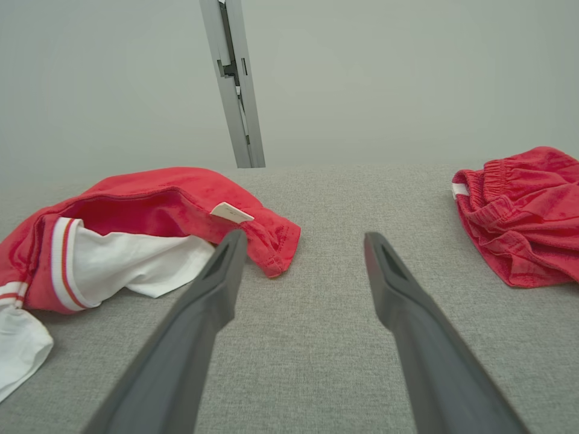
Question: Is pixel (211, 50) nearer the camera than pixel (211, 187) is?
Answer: No.

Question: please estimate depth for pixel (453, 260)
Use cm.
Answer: 25.2

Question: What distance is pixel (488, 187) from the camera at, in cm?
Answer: 27.7

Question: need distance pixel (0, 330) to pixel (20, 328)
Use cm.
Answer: 1.5

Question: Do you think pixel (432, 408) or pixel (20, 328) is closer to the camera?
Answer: pixel (432, 408)

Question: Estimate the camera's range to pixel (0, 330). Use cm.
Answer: 21.1

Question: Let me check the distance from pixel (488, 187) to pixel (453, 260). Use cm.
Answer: 8.5

